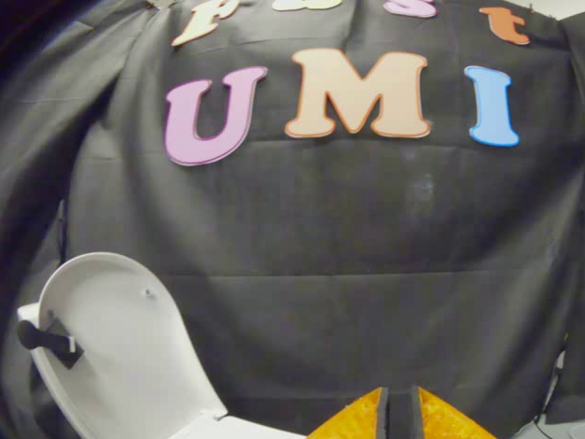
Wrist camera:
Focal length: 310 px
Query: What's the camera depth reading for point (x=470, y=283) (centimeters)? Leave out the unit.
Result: 66.1
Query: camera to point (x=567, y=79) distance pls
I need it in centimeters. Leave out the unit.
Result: 63.4
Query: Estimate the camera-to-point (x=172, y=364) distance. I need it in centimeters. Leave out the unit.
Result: 54.0
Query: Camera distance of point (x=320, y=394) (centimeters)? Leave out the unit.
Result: 68.4
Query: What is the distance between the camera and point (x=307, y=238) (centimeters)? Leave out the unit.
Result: 72.2
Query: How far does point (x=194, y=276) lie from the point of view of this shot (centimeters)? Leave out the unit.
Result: 75.9
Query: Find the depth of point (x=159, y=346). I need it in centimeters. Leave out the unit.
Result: 53.7
